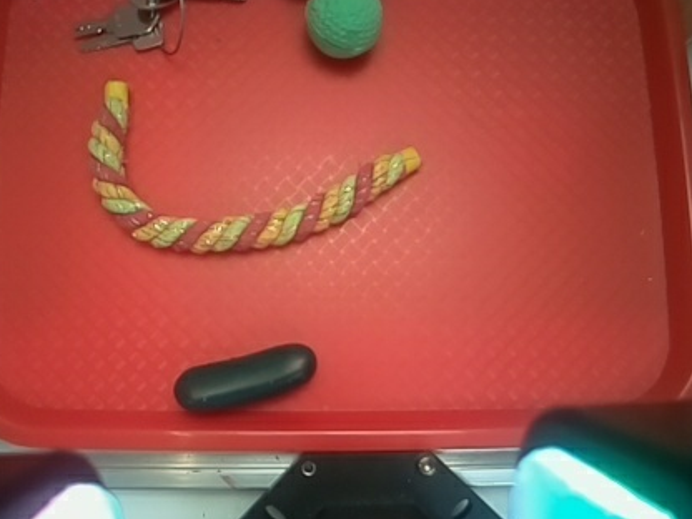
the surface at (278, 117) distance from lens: 303mm
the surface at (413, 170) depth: 295mm
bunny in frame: No
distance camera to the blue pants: Blue pants not visible
